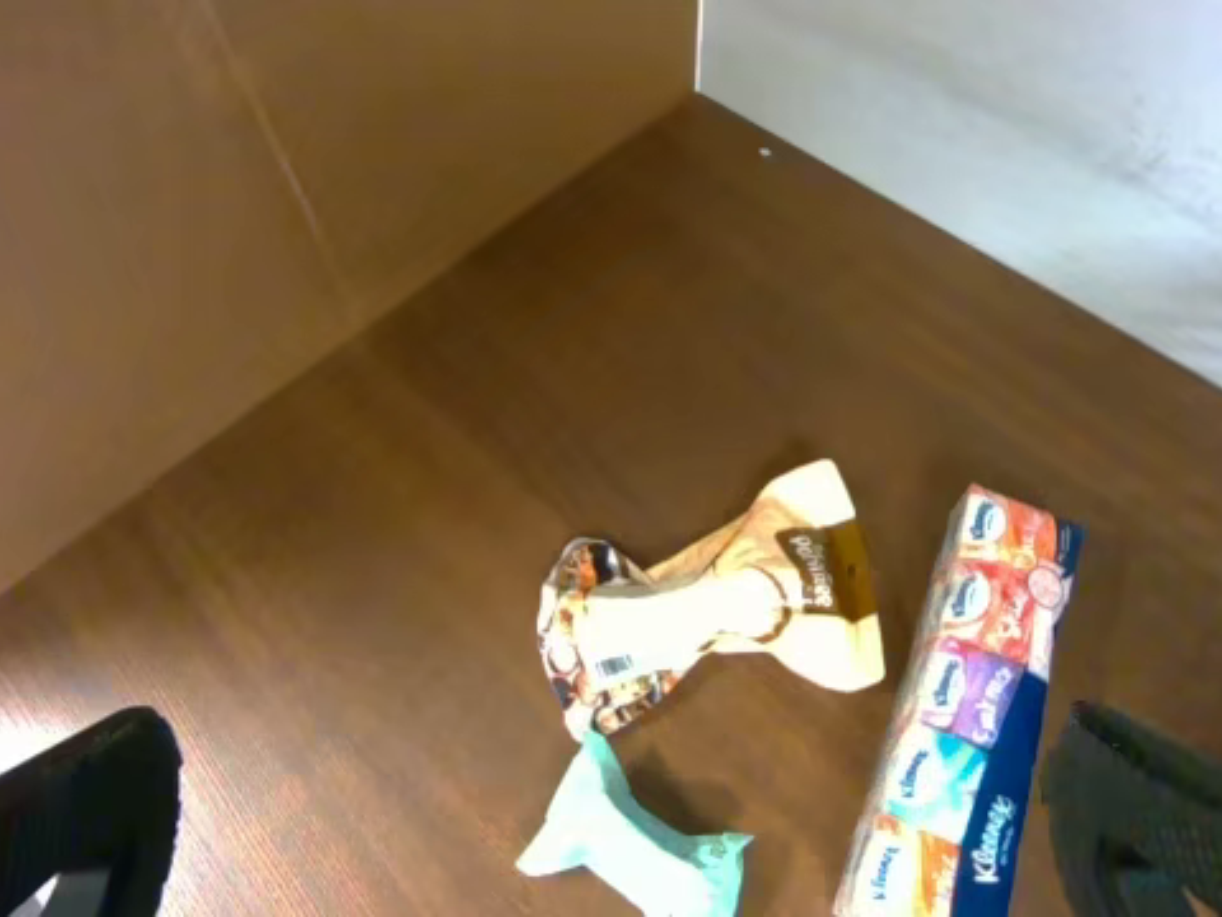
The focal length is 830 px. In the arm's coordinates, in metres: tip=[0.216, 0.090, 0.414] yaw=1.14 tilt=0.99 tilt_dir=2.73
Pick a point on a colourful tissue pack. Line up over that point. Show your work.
Colourful tissue pack: pixel (943, 816)
Going straight down, the gripper lands at: (654, 909)
Offset right in the picture ≈ 0.152 m
Offset up in the picture ≈ 0.043 m
Picture right, in the arm's axes = (cos(yaw), sin(yaw)) = (cos(1.14), sin(1.14)) = (0.418, 0.909)
Picture up, in the arm's axes = (-sin(yaw), cos(yaw)) = (-0.909, 0.418)
Move = offset right · picture right + offset up · picture up = 0.152 · (0.418, 0.909) + 0.043 · (-0.909, 0.418) = (0.024, 0.156) m
New position = tip + move = (0.216, 0.090) + (0.024, 0.156) = (0.240, 0.246) m
Distance to move = √(0.024² + 0.156²) = 0.158 m
Lined up to begin with (within 0.02 m)? 0.158 ≥ 0.02, so no
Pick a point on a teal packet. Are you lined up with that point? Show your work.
Teal packet: pixel (673, 869)
Going straight down, the gripper lands at: (654, 909)
Offset right in the picture ≈ 0.010 m
Offset up in the picture ≈ 0.018 m
Picture right, in the arm's axes = (cos(yaw), sin(yaw)) = (cos(1.14), sin(1.14)) = (0.418, 0.909)
Picture up, in the arm's axes = (-sin(yaw), cos(yaw)) = (-0.909, 0.418)
Move = offset right · picture right + offset up · picture up = 0.010 · (0.418, 0.909) + 0.018 · (-0.909, 0.418) = (-0.012, 0.017) m
New position = tip + move = (0.216, 0.090) + (-0.012, 0.017) = (0.204, 0.107) m
Distance to move = √((-0.012)² + 0.017²) = 0.021 m
Lined up (within 0.02 m)? 0.021 ≥ 0.02, so no
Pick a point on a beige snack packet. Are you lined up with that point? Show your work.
Beige snack packet: pixel (762, 589)
Going straight down, the gripper lands at: (654, 909)
Offset right in the picture ≈ 0.067 m
Offset up in the picture ≈ 0.177 m
Picture right, in the arm's axes = (cos(yaw), sin(yaw)) = (cos(1.14), sin(1.14)) = (0.418, 0.909)
Picture up, in the arm's axes = (-sin(yaw), cos(yaw)) = (-0.909, 0.418)
Move = offset right · picture right + offset up · picture up = 0.067 · (0.418, 0.909) + 0.177 · (-0.909, 0.418) = (-0.133, 0.135) m
New position = tip + move = (0.216, 0.090) + (-0.133, 0.135) = (0.083, 0.225) m
Distance to move = √((-0.133)² + 0.135²) = 0.190 m
Lined up (within 0.02 m)? 0.190 ≥ 0.02, so no
